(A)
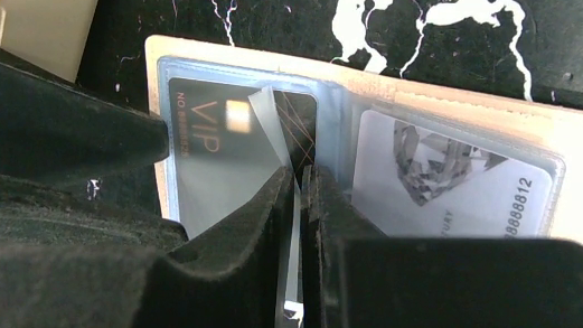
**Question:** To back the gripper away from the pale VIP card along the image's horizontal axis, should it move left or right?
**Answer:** left

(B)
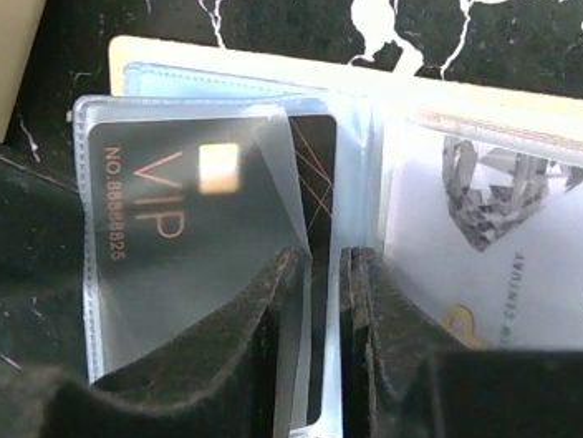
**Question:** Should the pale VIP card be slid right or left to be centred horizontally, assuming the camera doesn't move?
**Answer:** left

